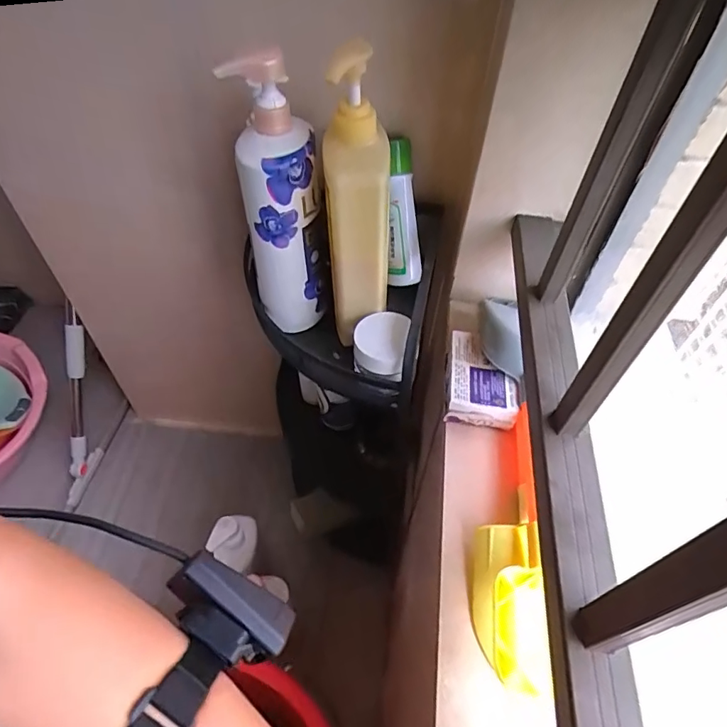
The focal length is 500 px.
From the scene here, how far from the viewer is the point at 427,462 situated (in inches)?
29.60

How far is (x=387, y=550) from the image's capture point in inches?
31.89

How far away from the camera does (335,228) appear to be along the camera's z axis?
44.0 centimetres

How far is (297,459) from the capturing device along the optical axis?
1.124m

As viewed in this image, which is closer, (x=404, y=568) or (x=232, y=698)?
(x=232, y=698)

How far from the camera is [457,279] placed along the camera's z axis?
0.584 meters

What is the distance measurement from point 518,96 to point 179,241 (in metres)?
0.566

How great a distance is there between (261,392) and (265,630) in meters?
0.811

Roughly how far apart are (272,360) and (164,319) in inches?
8.31

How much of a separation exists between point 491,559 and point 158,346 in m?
0.817

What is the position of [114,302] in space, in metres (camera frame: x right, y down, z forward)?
(-0.449, -0.110, 0.907)

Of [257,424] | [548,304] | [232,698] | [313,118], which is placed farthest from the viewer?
[257,424]

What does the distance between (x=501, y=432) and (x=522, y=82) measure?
309mm

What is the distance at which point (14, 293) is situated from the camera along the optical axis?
4.856 ft

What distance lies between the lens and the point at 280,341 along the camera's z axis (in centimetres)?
56.6

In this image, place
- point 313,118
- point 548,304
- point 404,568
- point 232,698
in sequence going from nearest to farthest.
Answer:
1. point 232,698
2. point 548,304
3. point 313,118
4. point 404,568

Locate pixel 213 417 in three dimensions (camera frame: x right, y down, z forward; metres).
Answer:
(-0.348, 0.124, 1.165)

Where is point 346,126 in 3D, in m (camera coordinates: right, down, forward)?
(-0.014, -0.203, 0.431)

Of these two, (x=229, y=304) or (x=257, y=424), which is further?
(x=257, y=424)

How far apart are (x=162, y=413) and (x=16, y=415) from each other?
284 mm

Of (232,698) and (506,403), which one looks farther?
(506,403)

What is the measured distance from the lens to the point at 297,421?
42.49 inches

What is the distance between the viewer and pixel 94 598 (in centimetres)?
23.4
